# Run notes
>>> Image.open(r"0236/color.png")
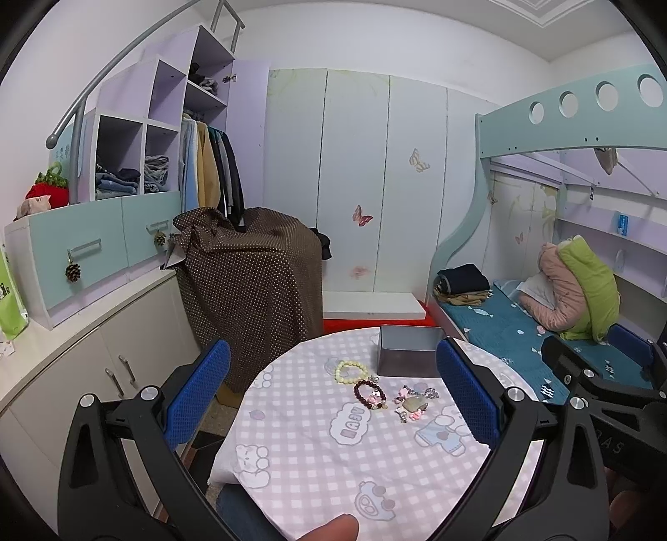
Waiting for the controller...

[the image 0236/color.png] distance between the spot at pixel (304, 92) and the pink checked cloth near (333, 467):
5.6 feet
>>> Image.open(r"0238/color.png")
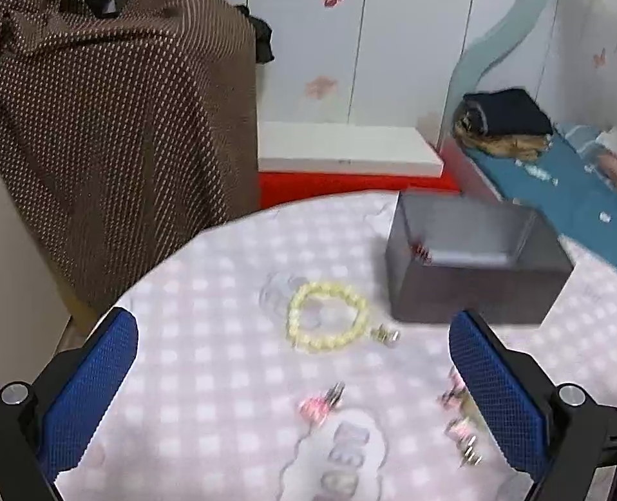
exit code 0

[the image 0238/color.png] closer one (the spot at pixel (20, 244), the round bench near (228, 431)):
The round bench near (228, 431)
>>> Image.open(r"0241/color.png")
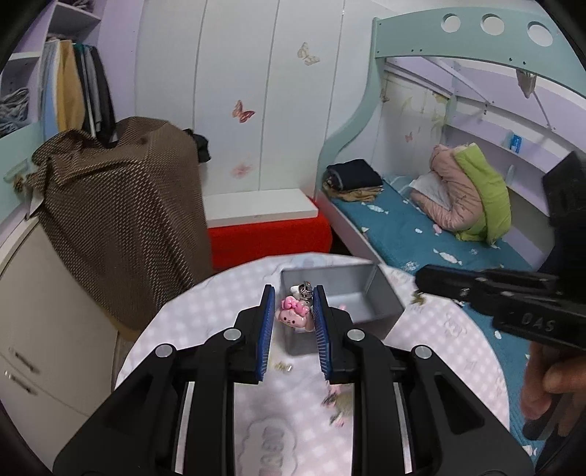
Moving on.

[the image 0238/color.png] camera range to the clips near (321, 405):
0.8 feet
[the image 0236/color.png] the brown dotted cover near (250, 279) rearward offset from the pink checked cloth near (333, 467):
1.9 feet
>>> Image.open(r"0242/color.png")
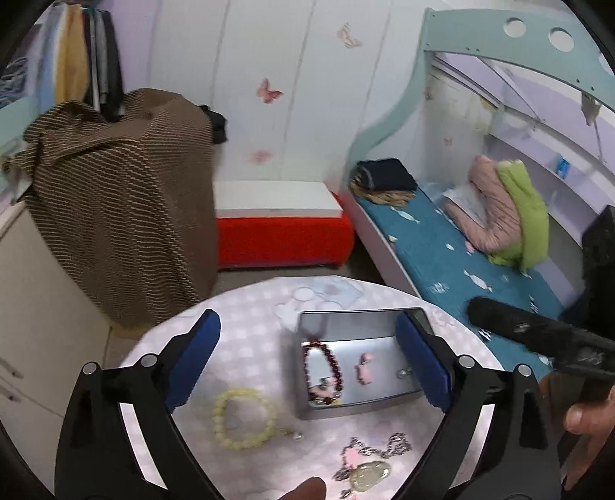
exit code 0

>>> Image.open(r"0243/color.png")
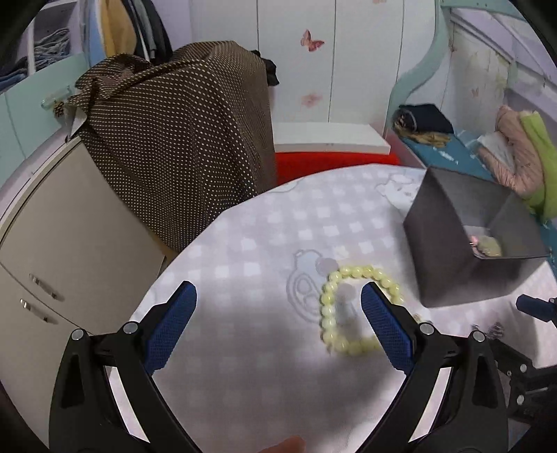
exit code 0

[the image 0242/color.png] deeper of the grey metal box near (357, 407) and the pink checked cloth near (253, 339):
The pink checked cloth
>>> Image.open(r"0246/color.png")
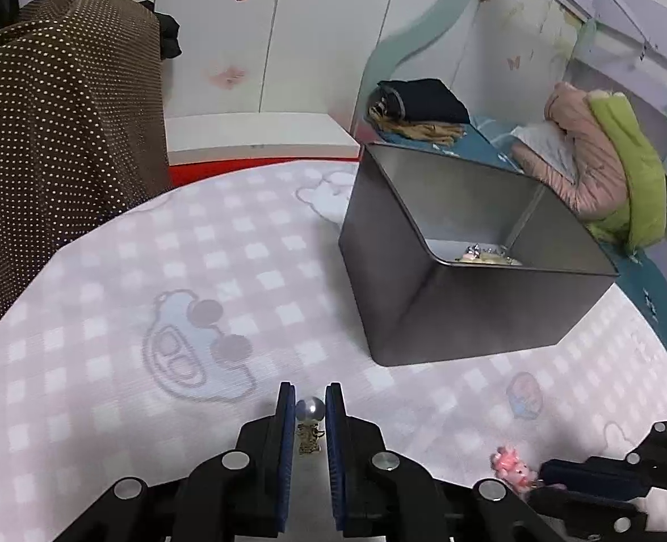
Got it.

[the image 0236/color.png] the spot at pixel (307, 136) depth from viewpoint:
4.6 feet
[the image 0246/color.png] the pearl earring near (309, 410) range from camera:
0.4 feet
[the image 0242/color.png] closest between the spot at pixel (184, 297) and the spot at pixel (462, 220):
The spot at pixel (184, 297)
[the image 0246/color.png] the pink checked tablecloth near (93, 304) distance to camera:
0.5 feet
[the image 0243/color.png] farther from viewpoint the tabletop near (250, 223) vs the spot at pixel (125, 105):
The spot at pixel (125, 105)
